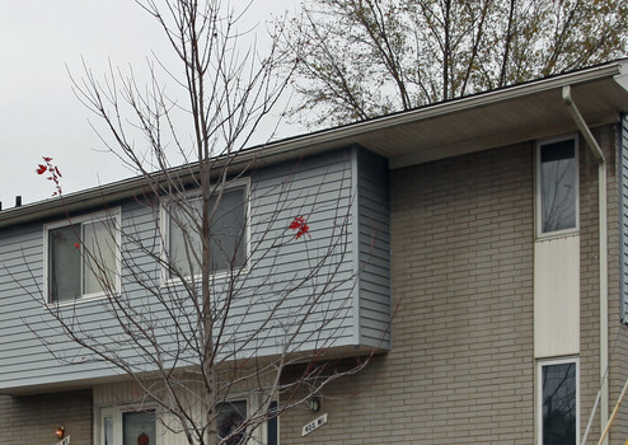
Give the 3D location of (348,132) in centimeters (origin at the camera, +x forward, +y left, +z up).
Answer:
(1610, -42, 111)

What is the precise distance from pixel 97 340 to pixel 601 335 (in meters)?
7.24

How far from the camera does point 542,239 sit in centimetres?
1602

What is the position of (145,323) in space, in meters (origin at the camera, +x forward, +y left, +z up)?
(17.19, 2.30, -1.38)

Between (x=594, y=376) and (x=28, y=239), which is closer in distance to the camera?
(x=594, y=376)

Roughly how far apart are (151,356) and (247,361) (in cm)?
130

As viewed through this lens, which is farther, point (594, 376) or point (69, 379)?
point (69, 379)

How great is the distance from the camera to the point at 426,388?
16438 millimetres

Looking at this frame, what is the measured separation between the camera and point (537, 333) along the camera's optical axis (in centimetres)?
1586

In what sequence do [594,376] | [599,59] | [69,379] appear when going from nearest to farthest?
[594,376]
[69,379]
[599,59]

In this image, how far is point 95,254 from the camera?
18.7 metres

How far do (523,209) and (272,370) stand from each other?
3.71 m

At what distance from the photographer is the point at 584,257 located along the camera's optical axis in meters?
15.7

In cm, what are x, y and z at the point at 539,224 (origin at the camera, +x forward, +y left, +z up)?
(1613, -276, -4)

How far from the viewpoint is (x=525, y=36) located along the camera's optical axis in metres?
28.6

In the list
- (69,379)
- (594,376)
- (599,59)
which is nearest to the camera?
(594,376)

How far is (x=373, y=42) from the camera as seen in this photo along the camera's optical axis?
29.9 m

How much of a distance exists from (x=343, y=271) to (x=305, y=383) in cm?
183

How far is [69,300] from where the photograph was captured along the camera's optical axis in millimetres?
19173

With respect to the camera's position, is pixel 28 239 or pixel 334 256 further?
pixel 28 239

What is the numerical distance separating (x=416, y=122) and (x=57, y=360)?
692 cm

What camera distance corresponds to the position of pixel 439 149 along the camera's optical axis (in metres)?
16.8

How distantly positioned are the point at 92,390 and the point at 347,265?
19.6ft
